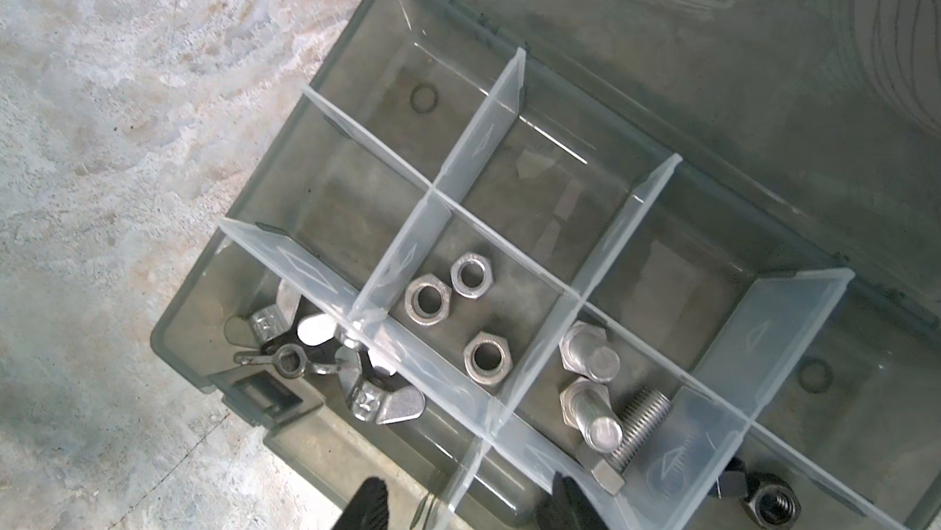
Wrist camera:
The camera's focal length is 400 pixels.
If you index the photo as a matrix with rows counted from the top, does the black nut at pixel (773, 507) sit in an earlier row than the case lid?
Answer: no
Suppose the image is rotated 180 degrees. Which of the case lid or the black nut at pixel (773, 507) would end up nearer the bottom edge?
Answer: the case lid
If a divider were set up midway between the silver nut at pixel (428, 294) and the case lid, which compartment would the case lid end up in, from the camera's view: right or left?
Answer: right
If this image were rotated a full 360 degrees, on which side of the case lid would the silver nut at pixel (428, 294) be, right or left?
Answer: left
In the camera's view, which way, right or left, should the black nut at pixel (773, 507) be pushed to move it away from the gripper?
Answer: right
